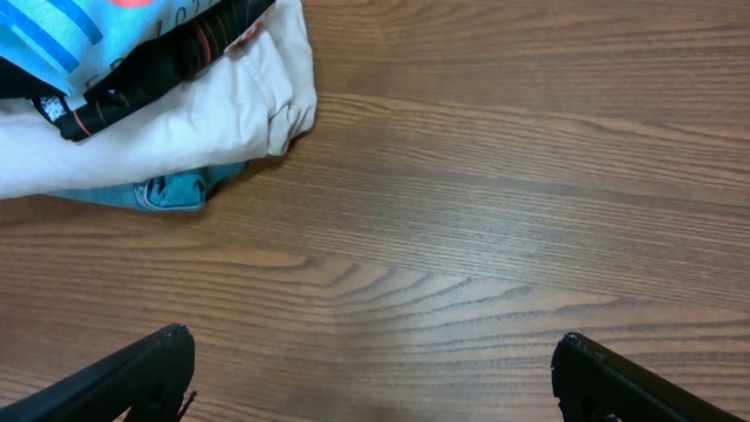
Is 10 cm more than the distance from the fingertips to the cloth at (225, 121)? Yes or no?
No

